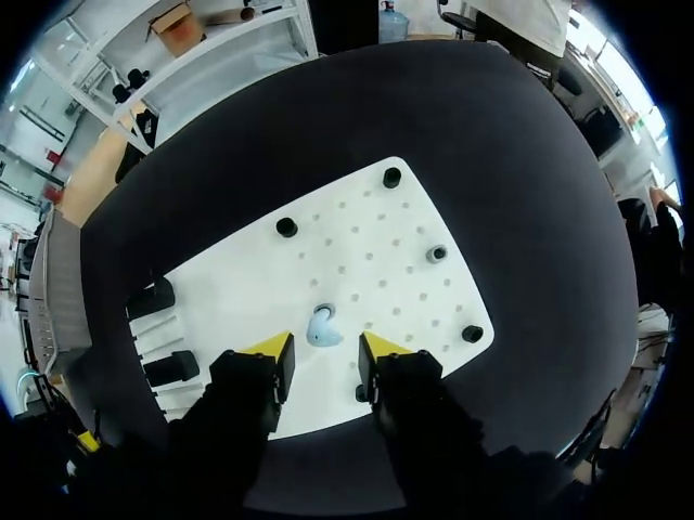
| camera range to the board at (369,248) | 15.0 centimeters |
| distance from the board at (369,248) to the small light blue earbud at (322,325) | 6.0 centimeters |
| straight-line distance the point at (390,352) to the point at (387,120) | 18.4 centimeters |
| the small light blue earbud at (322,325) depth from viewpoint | 11.9 centimeters |
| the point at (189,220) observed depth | 17.5 centimeters |
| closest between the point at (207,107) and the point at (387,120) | The point at (387,120) |
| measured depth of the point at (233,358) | 8.6 centimeters |
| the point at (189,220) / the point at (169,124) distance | 152.2 centimeters |
